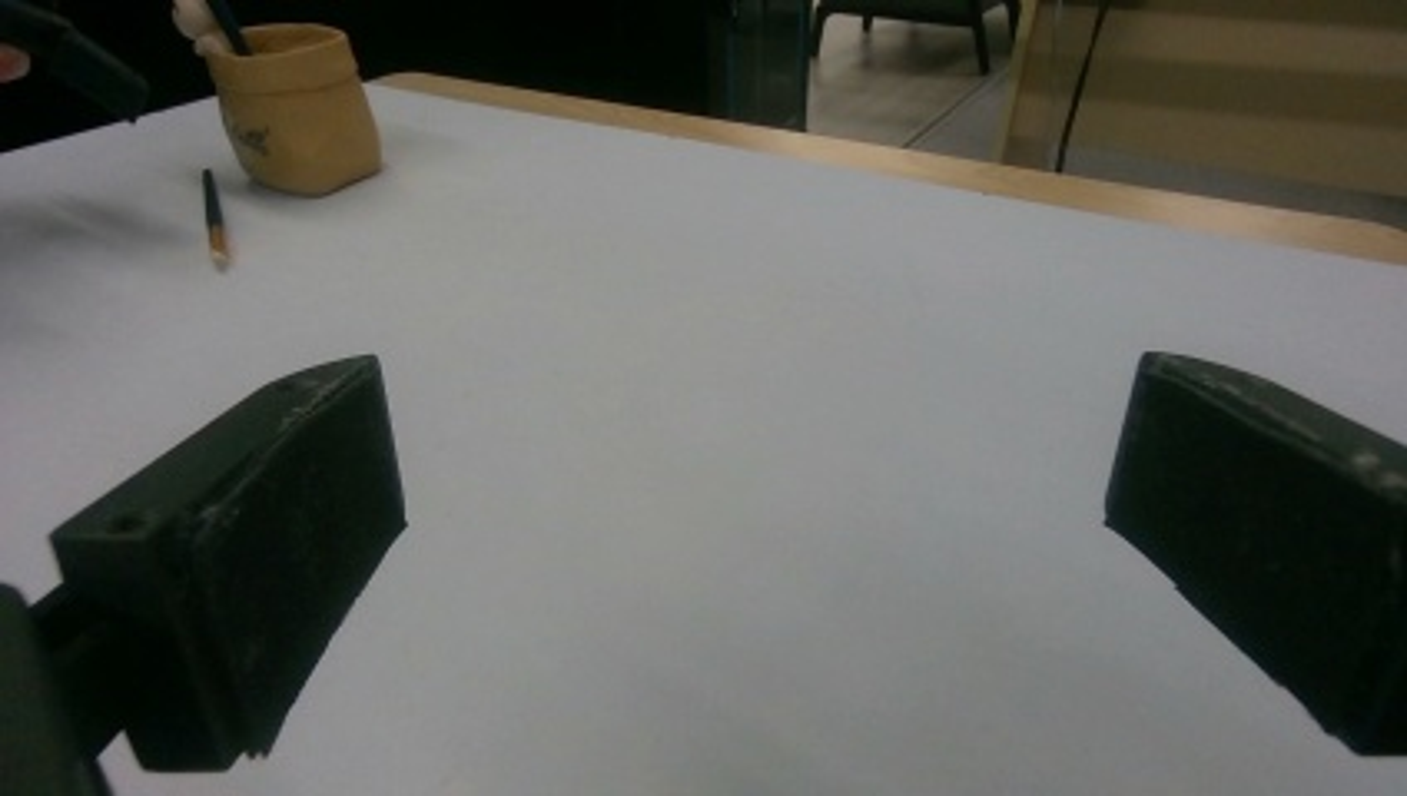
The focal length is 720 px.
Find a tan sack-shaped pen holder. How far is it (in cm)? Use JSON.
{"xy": [296, 111], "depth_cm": 38.7}
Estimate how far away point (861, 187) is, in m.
0.40
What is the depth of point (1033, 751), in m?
0.15
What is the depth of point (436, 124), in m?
0.51
